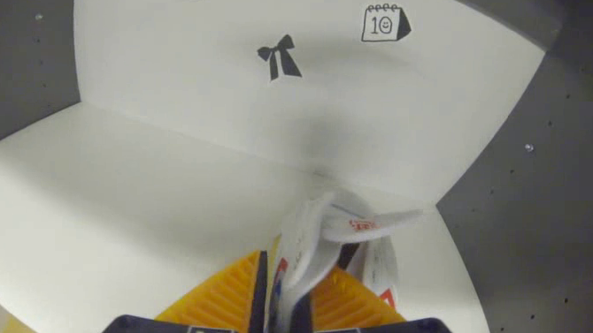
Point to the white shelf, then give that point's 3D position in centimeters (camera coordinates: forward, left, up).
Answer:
[113,208], at (19.0, 14.4, -4.1)

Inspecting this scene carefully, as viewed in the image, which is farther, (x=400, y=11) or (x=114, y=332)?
(x=400, y=11)

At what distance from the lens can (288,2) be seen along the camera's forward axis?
191mm

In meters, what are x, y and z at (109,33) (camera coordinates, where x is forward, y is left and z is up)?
(0.219, 0.198, 0.156)

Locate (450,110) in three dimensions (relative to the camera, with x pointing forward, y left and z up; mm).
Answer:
(239, -150, 58)

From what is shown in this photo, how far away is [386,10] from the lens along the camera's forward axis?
0.184 m

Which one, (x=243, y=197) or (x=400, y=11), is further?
(x=243, y=197)

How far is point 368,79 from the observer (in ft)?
0.761

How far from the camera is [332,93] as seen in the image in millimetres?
247

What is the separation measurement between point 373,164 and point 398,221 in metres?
0.174

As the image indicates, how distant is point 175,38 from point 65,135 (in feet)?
0.568

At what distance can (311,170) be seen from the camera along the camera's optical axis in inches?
12.61

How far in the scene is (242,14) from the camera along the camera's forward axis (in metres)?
0.202

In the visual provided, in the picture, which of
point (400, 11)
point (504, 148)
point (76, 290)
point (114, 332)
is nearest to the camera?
point (114, 332)

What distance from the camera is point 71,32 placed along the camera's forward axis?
0.212 metres

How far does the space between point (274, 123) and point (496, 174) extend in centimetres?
23.6

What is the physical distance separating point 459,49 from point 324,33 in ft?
0.394

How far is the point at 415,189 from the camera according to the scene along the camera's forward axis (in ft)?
1.051
